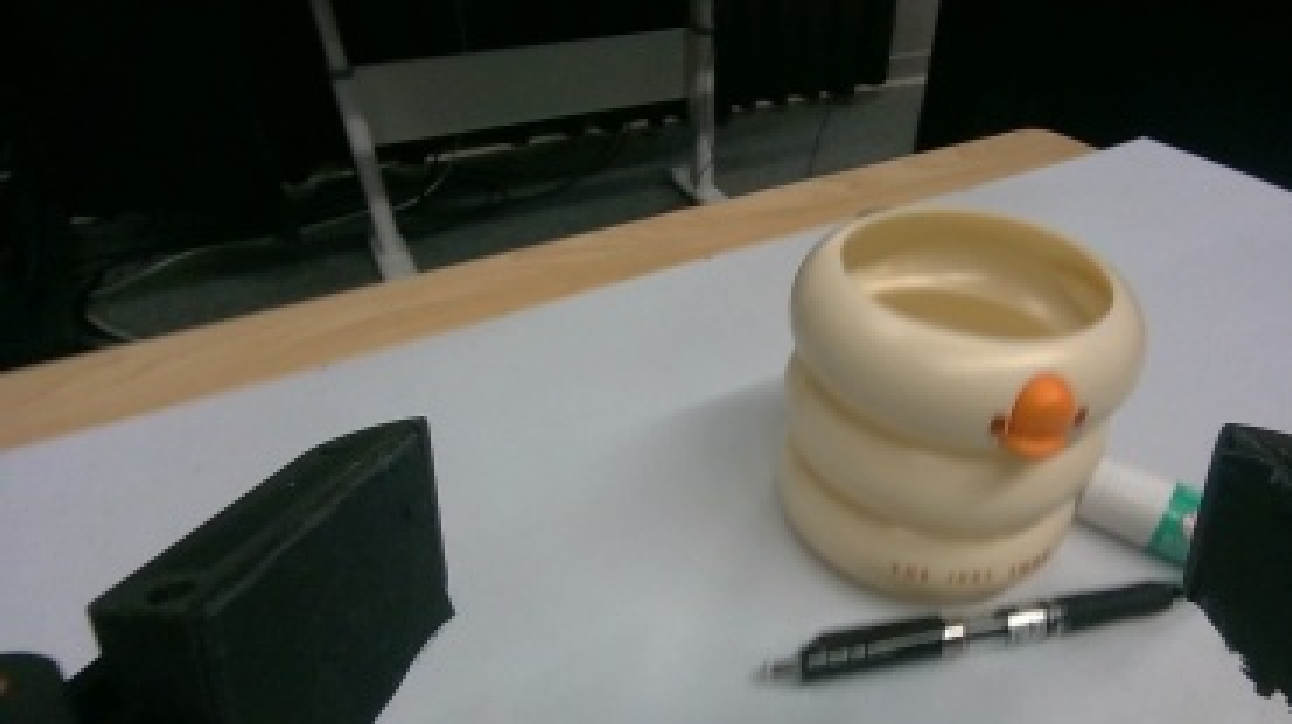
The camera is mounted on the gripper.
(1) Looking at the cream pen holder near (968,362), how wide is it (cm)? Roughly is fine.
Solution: 9
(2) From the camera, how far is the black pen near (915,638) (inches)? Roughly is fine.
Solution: 9
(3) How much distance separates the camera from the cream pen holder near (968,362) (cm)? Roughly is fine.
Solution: 19
